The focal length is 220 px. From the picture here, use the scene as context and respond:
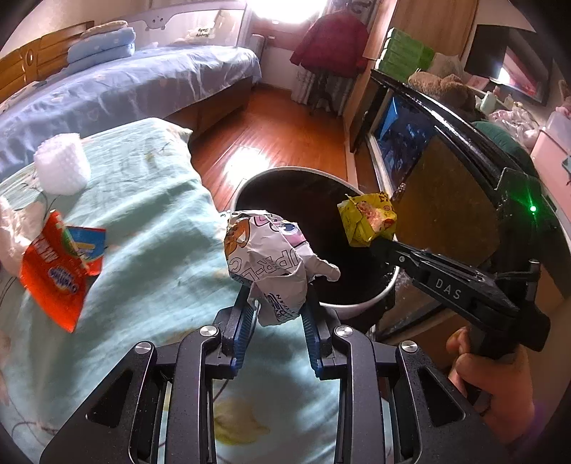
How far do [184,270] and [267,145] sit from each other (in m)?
1.235

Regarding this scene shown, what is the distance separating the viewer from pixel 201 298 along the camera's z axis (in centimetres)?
13.4

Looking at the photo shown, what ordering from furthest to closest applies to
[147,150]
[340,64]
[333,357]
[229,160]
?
[340,64]
[229,160]
[147,150]
[333,357]

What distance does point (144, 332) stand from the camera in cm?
11.2

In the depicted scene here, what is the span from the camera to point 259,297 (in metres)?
0.096

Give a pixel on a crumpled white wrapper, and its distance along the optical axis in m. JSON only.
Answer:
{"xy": [271, 264], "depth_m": 0.093}

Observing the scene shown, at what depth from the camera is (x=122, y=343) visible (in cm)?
10.2

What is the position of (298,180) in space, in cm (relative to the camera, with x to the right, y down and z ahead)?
(3.3, -7.6, 30.1)

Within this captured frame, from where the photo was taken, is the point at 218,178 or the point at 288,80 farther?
the point at 288,80

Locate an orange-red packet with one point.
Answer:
[54,271]

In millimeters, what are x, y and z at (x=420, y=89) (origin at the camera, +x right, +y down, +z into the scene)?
(606, -607, 617)

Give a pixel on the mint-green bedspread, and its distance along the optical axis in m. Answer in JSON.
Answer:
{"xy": [143, 221], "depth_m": 0.161}

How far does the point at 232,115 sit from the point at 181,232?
1.570m

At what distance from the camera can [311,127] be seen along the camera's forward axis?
1.596 metres

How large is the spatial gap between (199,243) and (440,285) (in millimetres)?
165

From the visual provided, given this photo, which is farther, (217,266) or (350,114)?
(350,114)

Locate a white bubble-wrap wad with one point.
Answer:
(62, 168)

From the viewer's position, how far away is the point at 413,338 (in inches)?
12.71

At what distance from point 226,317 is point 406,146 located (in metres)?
0.747

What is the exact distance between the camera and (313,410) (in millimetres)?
99

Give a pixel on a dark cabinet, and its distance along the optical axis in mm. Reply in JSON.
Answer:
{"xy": [446, 200], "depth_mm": 314}

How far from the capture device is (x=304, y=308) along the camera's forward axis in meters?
0.097
